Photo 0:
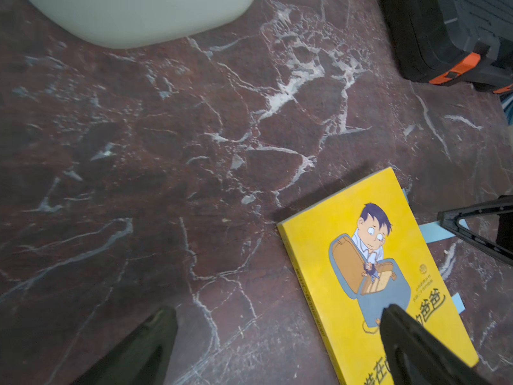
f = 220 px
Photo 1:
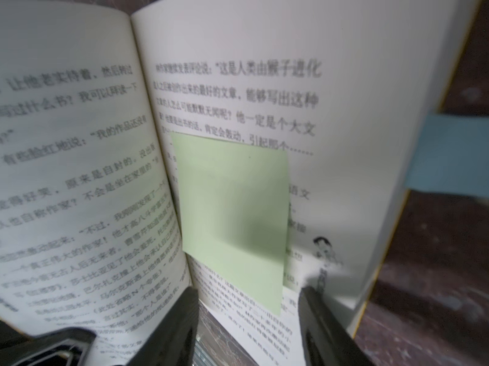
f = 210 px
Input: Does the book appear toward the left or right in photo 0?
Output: Right.
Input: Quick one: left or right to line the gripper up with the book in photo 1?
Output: Right.
